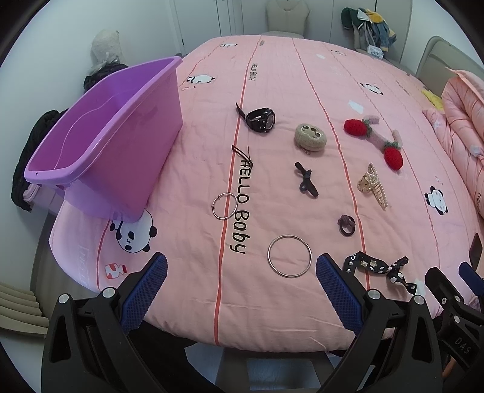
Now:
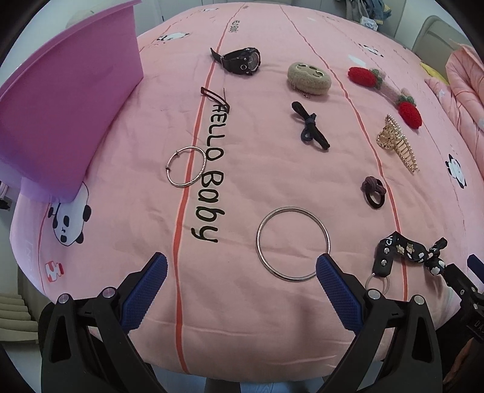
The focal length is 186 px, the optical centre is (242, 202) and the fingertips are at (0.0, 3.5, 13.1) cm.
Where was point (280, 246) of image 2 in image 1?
[281, 257]
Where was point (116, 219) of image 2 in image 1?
[178, 237]
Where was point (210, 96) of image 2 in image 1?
[238, 152]
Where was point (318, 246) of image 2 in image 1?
[304, 259]
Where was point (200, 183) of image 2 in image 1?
[234, 217]
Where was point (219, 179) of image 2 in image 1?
[246, 216]
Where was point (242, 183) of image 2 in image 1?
[260, 219]
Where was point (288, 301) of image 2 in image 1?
[284, 289]
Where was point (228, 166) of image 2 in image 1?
[251, 207]
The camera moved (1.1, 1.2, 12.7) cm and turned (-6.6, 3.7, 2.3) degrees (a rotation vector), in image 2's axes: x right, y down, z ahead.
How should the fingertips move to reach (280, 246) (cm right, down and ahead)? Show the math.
In image 1: (281, 257)
Lens distortion: too large to triangulate
Depth by eye ≈ 16.4 cm
Right of the camera ≈ 3.4 cm
Down from the camera ≈ 4.1 cm
From the fingertips = (right, down, depth) − fingertips = (3.4, 4.1, 16.4) − (0.0, 3.5, 13.1) = (3.4, 0.6, 3.3) cm
Would closing now pinch that exact spot? no
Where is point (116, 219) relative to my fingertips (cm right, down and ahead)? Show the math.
In image 1: (178, 237)
Lens distortion: too large to triangulate
Depth by eye ≈ 16.9 cm
Right of the camera ≈ -13.8 cm
Down from the camera ≈ 1.9 cm
From the fingertips = (right, down, depth) − fingertips = (-13.8, 1.9, 16.9) − (0.0, 3.5, 13.1) = (-13.8, -1.6, 3.8) cm
Would closing now pinch that exact spot? no
